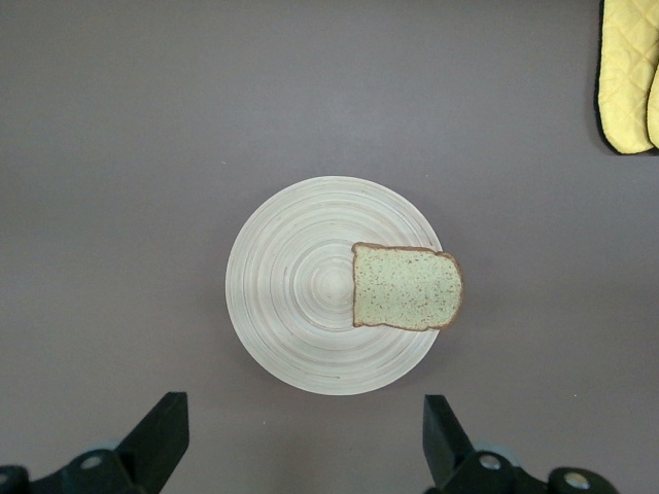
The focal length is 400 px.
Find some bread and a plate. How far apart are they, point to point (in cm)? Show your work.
Bread: pixel (408, 287), depth ≈ 51.6 cm
Plate: pixel (289, 270), depth ≈ 55.7 cm
Difference in the image plane ≈ 15.9 cm
Depth difference = 55.7 - 51.6 = 4.1 cm
Distance = sqrt(difference in the image plane^2 + depth difference^2) = sqrt(15.9^2 + 4.1^2) = 16.4 cm
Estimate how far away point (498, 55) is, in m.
0.52
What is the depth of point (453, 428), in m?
0.12
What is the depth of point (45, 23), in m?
0.54
